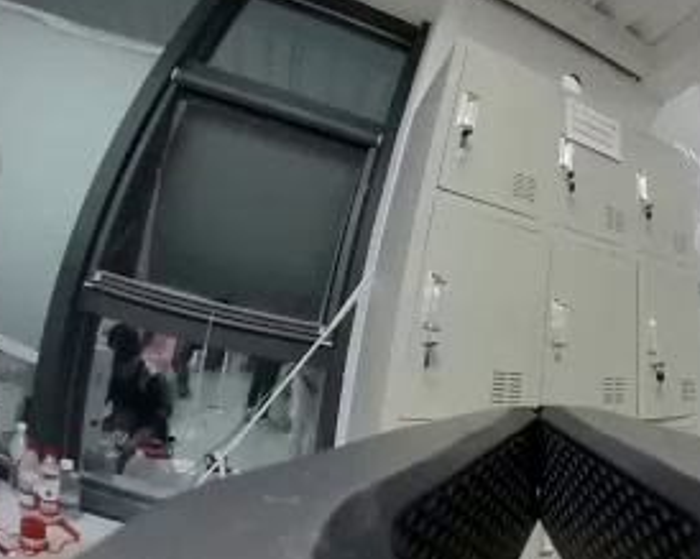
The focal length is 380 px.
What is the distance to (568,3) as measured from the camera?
1.417 metres

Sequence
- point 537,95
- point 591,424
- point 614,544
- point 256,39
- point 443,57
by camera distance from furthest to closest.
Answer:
point 256,39, point 443,57, point 537,95, point 591,424, point 614,544

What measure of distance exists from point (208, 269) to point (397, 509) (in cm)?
156.4

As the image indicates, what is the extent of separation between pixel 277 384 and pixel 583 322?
42.08 inches

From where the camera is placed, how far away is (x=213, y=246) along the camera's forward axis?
5.084 ft

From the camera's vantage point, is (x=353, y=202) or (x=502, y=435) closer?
(x=502, y=435)

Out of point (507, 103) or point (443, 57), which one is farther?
point (443, 57)

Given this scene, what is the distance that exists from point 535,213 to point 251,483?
0.863 metres

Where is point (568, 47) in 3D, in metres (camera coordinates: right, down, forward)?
(1.002, -1.181, 1.491)

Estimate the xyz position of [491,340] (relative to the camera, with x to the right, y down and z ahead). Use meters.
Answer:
(0.271, 0.130, 0.745)

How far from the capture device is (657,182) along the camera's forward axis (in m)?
0.885

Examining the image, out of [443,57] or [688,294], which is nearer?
[688,294]

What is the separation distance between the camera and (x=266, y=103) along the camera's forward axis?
1.485 m

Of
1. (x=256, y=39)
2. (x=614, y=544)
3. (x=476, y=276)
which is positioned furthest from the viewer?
(x=256, y=39)

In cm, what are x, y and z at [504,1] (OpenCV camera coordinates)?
(63.1, -135.5, 147.5)

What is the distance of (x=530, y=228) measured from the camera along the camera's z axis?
797 mm

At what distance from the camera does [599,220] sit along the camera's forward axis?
0.826m

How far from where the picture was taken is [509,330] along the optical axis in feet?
2.466

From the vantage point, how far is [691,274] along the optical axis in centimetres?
84.9

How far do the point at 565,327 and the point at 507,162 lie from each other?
41.5cm

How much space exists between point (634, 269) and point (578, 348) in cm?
29.9

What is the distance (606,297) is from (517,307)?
26.5 cm

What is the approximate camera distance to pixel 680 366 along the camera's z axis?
79.0 centimetres
